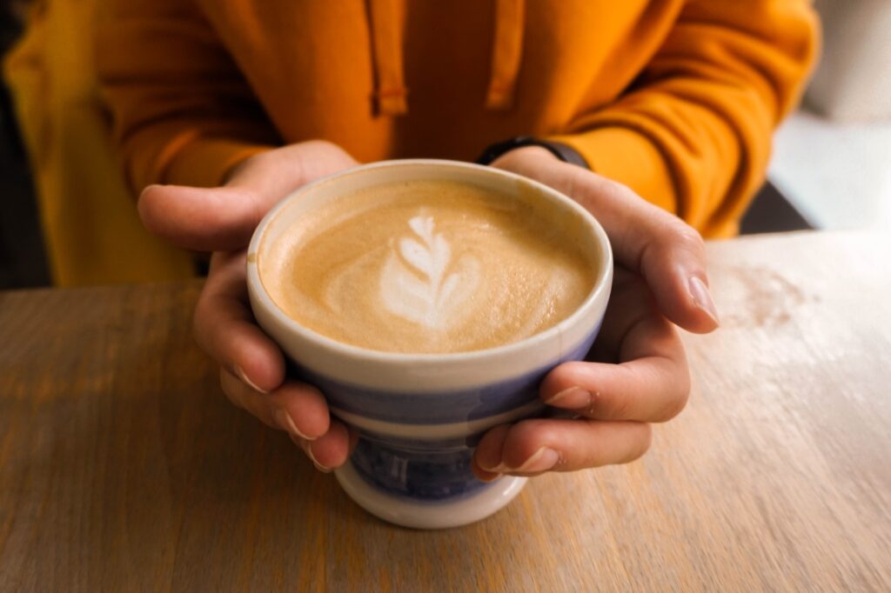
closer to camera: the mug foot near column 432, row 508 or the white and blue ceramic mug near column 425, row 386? The white and blue ceramic mug
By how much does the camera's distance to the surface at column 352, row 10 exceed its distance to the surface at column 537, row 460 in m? 0.173 metres
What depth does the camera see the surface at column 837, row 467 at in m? 0.351 metres
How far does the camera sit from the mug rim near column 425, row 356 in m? 0.278 metres
